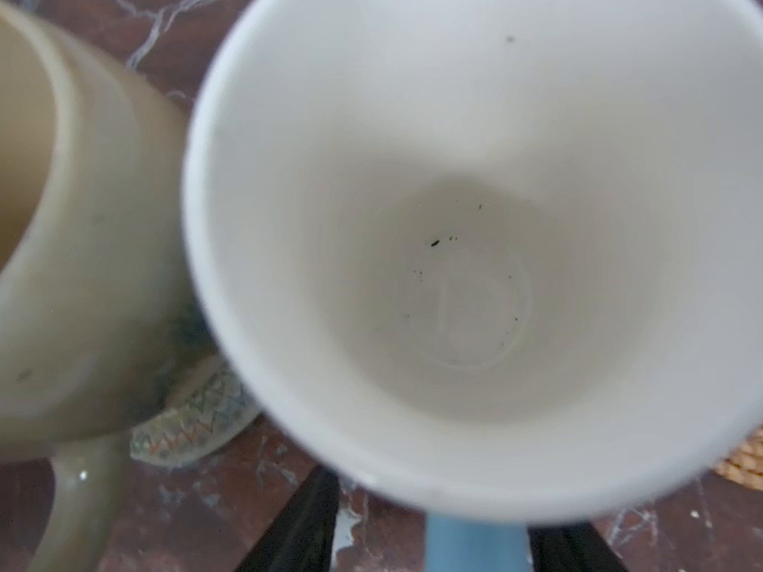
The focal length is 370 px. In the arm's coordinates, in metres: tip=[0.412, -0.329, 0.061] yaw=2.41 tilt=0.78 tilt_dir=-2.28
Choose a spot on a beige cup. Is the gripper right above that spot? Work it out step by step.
Beige cup: at (53, 333)
Going straight down, the gripper lands at: (429, 460)
Offset right in the image: about -0.068 m
Offset up in the image: about 0.031 m
Image right, in the arm's axes = (cos(yaw), sin(yaw)) = (cos(2.41), sin(2.41)) = (-0.744, 0.668)
Image up, in the arm's axes = (-sin(yaw), cos(yaw)) = (-0.668, -0.744)
Move = offset right * image right + offset up * image up = -0.068 * (-0.744, 0.668) + 0.031 * (-0.668, -0.744) = (0.030, -0.068) m
Goal = tip + move = (0.412, -0.329) + (0.030, -0.068) = (0.442, -0.397) m
Distance to move = sqrt(0.030^2 + (-0.068)^2) = 0.074 m
Lined up (within 0.02 m)? 0.074 >= 0.02, so no
